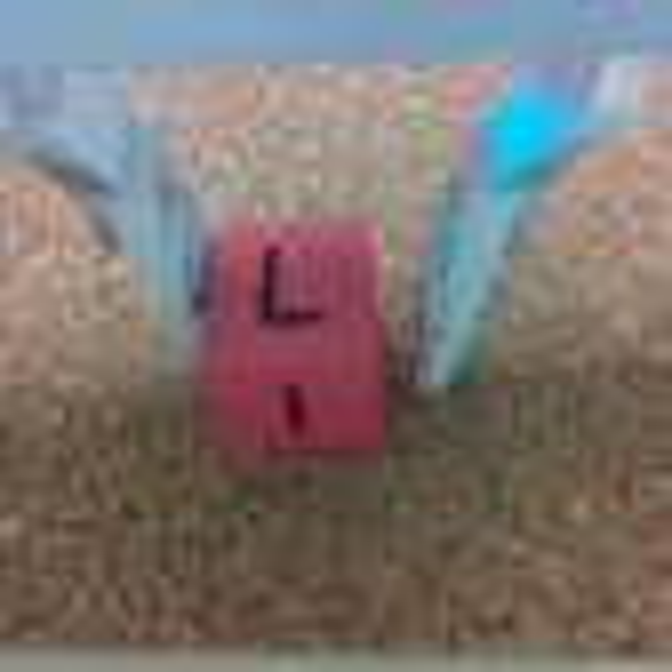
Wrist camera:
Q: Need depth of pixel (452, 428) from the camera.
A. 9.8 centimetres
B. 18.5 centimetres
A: B.
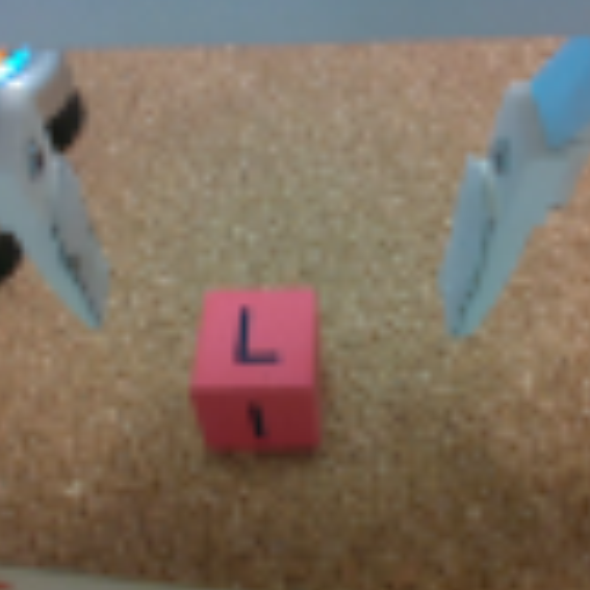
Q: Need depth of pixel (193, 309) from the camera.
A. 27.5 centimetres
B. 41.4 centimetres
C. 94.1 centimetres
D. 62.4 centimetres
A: A.
